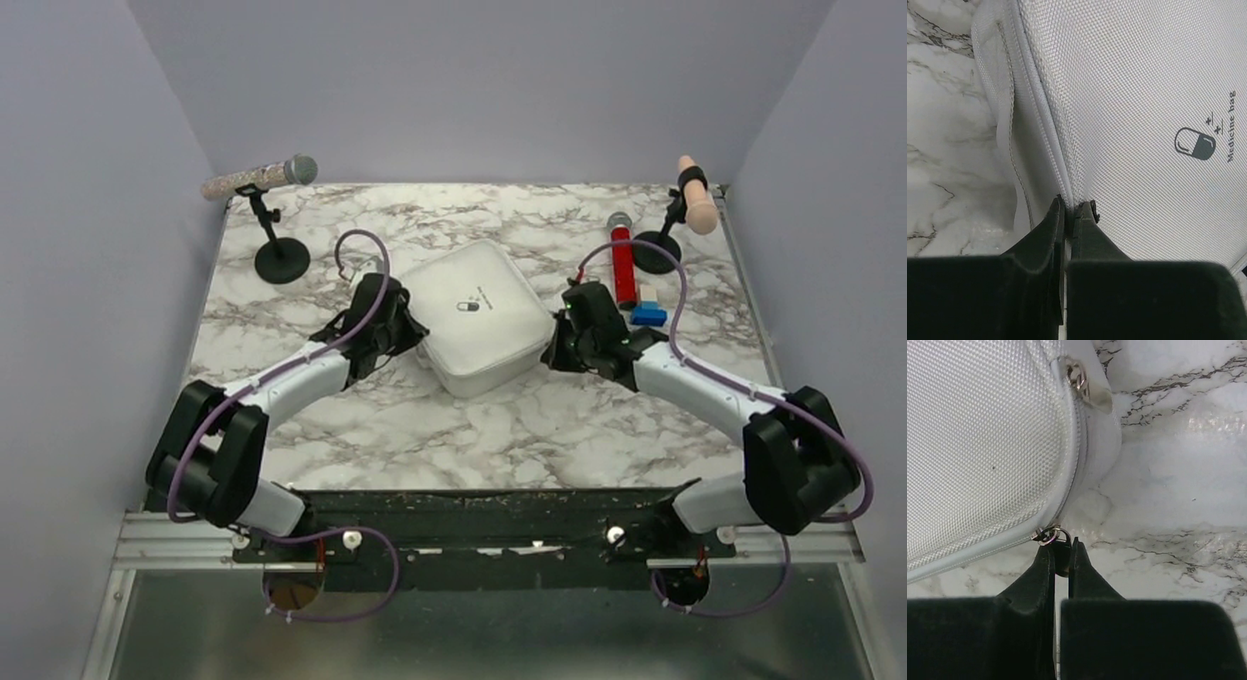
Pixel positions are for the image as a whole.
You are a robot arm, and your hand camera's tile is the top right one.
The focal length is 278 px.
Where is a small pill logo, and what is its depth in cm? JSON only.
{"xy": [1195, 144], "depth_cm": 18.3}
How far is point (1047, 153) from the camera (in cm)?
13.3
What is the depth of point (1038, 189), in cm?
15.7
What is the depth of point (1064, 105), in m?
0.13
